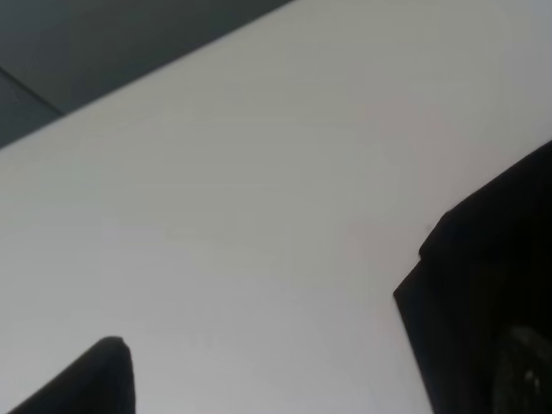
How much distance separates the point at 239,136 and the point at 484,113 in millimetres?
160

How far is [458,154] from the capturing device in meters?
0.368

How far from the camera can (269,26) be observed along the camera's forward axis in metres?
0.410

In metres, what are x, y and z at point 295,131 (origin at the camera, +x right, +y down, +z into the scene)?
(0.013, -0.050, 0.390)

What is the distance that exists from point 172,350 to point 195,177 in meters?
0.114

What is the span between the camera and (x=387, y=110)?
0.382 m

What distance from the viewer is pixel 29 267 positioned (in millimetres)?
400

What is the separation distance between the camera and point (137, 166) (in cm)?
40.4

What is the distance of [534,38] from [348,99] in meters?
0.123

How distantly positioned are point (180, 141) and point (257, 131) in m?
0.054

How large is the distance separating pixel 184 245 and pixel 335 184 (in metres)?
0.108

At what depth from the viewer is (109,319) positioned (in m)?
0.384

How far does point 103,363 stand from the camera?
96mm

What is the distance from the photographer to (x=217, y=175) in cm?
39.3

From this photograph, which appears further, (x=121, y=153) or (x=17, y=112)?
(x=17, y=112)

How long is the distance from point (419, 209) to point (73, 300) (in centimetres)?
23.4

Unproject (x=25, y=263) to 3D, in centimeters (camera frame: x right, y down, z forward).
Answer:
(-17.0, 3.8, 40.2)

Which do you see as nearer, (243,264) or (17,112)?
(243,264)

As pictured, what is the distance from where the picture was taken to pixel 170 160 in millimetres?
401

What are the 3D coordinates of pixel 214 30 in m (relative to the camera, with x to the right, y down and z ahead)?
(-0.059, -0.168, 0.557)

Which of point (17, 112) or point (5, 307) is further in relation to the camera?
point (17, 112)
